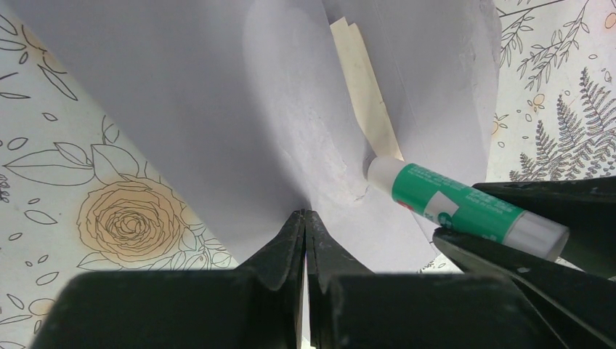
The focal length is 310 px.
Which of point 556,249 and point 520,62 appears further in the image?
point 520,62

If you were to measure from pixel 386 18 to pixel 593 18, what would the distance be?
5.03 inches

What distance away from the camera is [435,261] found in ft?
0.66

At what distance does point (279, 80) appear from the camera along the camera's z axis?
12.4 cm

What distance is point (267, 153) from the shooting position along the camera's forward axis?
0.13 meters

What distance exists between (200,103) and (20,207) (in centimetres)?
7.5

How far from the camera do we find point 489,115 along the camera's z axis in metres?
0.17

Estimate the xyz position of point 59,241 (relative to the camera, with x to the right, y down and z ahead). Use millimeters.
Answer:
(-98, 25, 121)

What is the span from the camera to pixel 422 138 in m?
0.16

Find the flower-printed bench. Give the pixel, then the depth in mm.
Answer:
(110, 217), 124 mm

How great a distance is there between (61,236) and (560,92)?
0.26m

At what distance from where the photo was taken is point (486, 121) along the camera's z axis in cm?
17.0

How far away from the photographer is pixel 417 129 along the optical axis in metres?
0.16

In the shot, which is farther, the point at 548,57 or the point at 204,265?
the point at 548,57

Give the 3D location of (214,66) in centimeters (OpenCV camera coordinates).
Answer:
(-3.5, -4.1, 11.6)

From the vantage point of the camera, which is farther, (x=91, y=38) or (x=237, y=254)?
(x=237, y=254)

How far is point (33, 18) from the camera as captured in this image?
0.312ft

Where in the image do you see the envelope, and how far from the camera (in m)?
(181,110), 0.118 m

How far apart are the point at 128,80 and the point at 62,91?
0.02m
